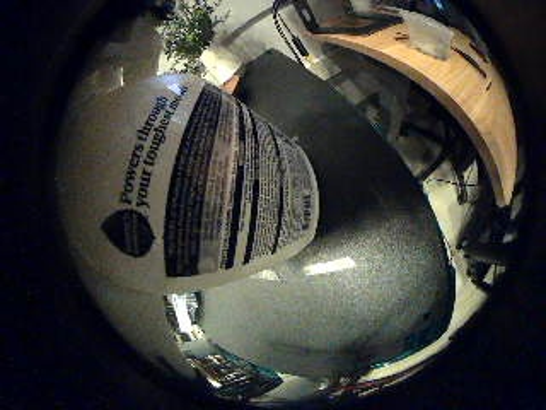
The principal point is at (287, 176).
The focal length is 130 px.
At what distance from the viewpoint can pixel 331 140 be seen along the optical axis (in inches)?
5.01

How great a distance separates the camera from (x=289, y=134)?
0.525ft

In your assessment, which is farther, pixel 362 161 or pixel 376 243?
pixel 362 161

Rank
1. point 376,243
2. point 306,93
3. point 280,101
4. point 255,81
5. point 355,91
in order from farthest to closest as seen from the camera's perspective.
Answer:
point 355,91, point 255,81, point 280,101, point 306,93, point 376,243

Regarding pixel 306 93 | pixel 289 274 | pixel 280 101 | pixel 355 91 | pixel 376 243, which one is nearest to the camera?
pixel 376 243

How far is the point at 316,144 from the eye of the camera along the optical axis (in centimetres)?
13.5

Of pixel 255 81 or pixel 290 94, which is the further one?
pixel 255 81

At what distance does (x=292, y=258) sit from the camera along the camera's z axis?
4.32 inches

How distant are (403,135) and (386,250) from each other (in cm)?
106.1

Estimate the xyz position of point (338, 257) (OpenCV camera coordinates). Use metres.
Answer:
(0.040, 0.069, 0.092)

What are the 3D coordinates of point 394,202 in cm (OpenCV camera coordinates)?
(8.3, 2.2, 8.3)

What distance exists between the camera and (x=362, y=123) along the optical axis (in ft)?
0.379

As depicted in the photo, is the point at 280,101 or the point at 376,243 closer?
the point at 376,243

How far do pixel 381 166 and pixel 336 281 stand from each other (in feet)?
0.345

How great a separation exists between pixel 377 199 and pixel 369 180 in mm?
17

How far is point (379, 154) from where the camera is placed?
100mm

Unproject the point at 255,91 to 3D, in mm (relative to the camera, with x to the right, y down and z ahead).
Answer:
(-83, -192, 259)

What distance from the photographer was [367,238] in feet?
0.281

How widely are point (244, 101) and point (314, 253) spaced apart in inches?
12.53

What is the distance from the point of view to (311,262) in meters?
0.101

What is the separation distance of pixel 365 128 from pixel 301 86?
133mm

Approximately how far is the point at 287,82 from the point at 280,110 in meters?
0.073

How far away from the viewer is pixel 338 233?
98mm
